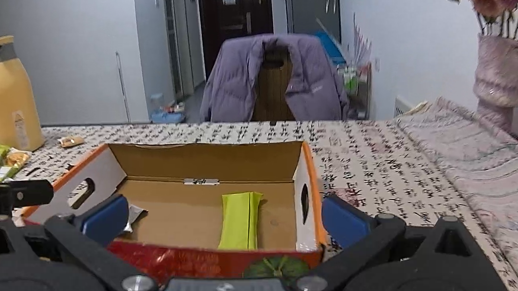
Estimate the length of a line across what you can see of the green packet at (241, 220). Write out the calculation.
Real span ≈ 4.5 cm
Edge pixels: (222, 219), (258, 222)
Span in pixels = √((258 - 222)² + (222 - 219)²) = 36 px
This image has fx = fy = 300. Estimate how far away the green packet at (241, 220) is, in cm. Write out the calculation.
Depth = focal length × real span / span in pixels = 300 × 4.5 / 36 = 37.5 cm
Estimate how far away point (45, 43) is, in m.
2.845
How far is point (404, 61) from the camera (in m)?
1.273
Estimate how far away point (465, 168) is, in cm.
38.1
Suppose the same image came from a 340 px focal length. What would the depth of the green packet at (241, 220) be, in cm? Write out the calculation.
Depth = focal length × real span / span in pixels = 340 × 4.5 / 36 = 42.5 cm
